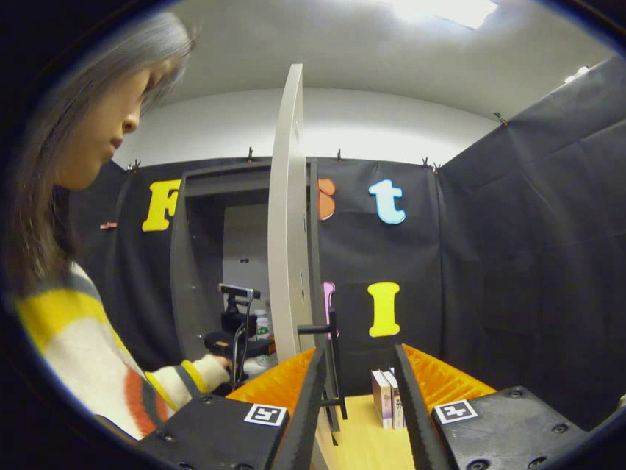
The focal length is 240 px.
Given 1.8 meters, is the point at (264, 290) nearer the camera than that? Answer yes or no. Yes
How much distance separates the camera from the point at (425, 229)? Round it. Its depth is about 1.04 meters.
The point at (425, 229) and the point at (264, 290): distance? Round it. 0.80 meters
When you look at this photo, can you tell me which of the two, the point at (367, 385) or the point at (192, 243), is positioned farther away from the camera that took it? I think the point at (367, 385).
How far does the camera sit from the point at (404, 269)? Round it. It's about 1.00 meters away.
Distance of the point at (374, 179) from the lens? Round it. Around 1.12 meters.
